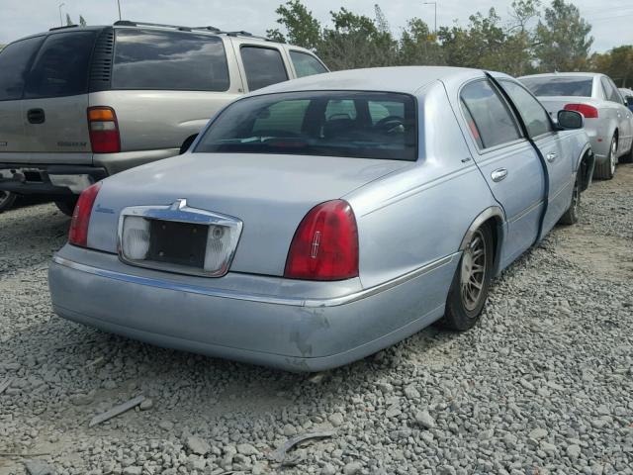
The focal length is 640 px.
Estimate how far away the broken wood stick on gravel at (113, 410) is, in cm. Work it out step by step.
Endpoints: (88, 424), (145, 398)
Real size ≈ 26.6 cm
Apparent size = √((145 − 88)² + (424 − 398)²) = 63 px
Distance from the camera = focal length × real size / apparent size = 640 × 26.6 / 63 = 270.2 cm
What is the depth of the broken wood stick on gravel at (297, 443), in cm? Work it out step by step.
Endpoints: (273, 459), (332, 430)
Real size ≈ 25.3 cm
Apparent size = √((332 − 273)² + (459 − 430)²) = 66 px
Distance from the camera = focal length × real size / apparent size = 640 × 25.3 / 66 = 245.3 cm
